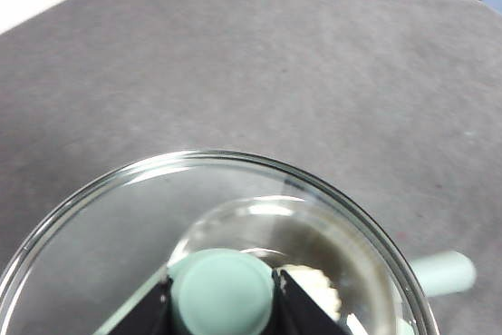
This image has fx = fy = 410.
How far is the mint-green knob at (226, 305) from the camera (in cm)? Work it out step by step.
Actual span ≈ 2.6 cm
Opposite edges: (173, 309), (272, 302)
Span in the image = sqrt((272 - 173)^2 + (309 - 302)^2) = 99 px
Distance = focal length * actual span / span in the image = 410 * 2.6 / 99 = 10.8 cm
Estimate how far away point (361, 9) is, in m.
0.636
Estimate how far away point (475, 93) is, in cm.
58.2
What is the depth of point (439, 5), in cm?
66.7
